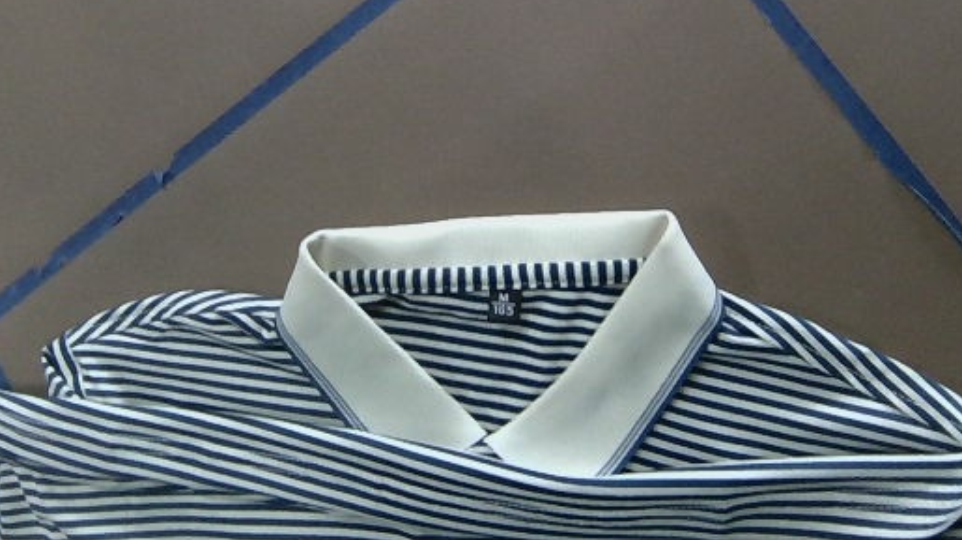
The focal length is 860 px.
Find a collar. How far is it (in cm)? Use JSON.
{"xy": [581, 428], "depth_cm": 35.2}
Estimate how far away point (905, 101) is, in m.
0.357
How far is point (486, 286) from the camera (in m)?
0.365
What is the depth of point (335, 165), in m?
0.396
